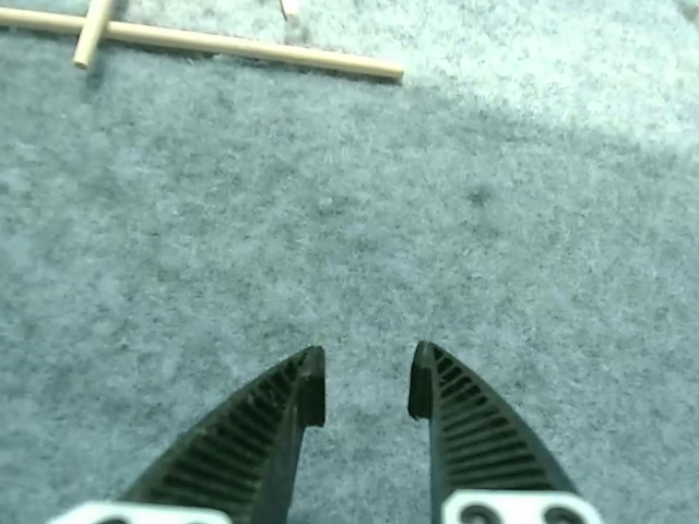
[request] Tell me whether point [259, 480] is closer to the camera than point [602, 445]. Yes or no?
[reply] yes
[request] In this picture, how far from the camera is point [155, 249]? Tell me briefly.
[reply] 15.6 cm or so.
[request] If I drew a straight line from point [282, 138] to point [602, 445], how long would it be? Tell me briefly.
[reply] Roughly 15.2 cm.
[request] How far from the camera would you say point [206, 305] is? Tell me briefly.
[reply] Somewhere near 15.4 cm.
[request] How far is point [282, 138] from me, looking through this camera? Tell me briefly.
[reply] It's roughly 17.5 cm from the lens.
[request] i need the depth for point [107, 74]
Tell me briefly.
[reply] Looks like 16.8 cm.
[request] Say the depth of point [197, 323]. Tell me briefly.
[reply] About 15.2 cm from the camera.
